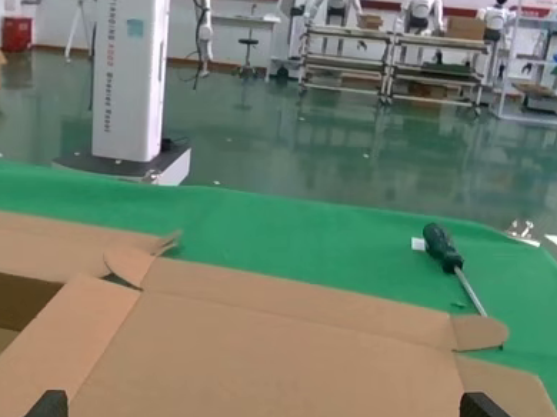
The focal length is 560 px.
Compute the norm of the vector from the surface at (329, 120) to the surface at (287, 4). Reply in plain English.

Straight-line distance, the surface at (329, 120) to the surface at (287, 4): 2.12 metres.

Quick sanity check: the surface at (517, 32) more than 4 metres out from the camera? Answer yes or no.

yes

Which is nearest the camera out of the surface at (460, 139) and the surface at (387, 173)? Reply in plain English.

Depth-wise, of the surface at (460, 139) and the surface at (387, 173), the nearer is the surface at (387, 173).

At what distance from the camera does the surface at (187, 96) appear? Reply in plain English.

The surface at (187, 96) has a depth from the camera of 5.36 metres.

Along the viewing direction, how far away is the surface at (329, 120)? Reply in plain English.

The depth of the surface at (329, 120) is 5.10 metres.

